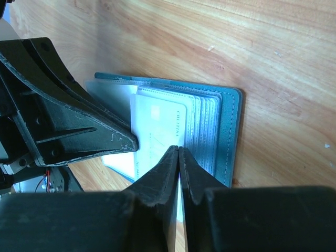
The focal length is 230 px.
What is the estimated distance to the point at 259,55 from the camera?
11.6cm

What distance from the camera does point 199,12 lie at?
0.138 m

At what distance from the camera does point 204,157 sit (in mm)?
146

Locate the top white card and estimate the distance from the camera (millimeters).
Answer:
(159, 123), 164 millimeters

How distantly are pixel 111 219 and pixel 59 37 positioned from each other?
34.8cm

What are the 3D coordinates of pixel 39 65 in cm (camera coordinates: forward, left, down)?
(18.6, 10.3, -4.9)

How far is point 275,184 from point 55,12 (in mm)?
342

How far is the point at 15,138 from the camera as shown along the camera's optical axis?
0.187 m

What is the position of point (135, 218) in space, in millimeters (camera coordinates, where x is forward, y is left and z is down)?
(39, 5, 16)

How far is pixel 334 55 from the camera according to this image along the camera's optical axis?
0.091 meters

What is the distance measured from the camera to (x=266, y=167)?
0.124m

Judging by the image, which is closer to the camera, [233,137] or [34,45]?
[233,137]

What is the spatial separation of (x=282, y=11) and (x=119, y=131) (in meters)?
0.133

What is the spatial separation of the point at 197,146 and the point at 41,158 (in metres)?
0.130

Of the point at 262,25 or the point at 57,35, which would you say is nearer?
the point at 262,25

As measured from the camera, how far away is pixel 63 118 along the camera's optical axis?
186 millimetres

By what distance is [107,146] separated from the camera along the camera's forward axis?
18.8 centimetres

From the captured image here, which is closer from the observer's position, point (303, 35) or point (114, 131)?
point (303, 35)
